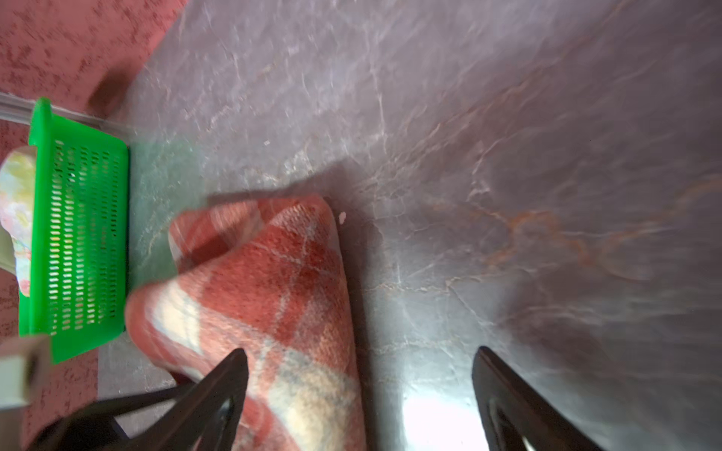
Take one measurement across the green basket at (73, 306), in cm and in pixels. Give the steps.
True size ≈ 31.2 cm
Edge pixels: (69, 357), (80, 124)
Apparent size = √((80 - 69)² + (357 - 124)²) = 233 px
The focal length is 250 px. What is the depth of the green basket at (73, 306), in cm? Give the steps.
Distance from the camera = focal length · true size / apparent size = 250 · 31.2 / 233 = 33.5 cm
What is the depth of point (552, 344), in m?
0.098
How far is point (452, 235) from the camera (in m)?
0.121
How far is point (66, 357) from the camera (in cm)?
34.8
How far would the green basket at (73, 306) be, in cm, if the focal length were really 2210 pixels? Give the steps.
Distance from the camera = focal length · true size / apparent size = 2210 · 31.2 / 233 = 295.9 cm
